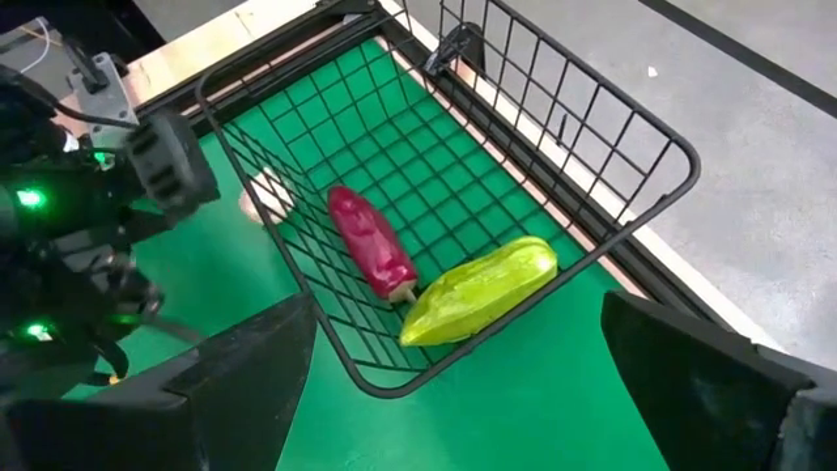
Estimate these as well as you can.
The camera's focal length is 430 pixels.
Operator: I need the width of the red pepper. Use metres.
Robot: about 0.041 m
Operator: Depth reading at the red pepper? Use metres.
Robot: about 0.334 m
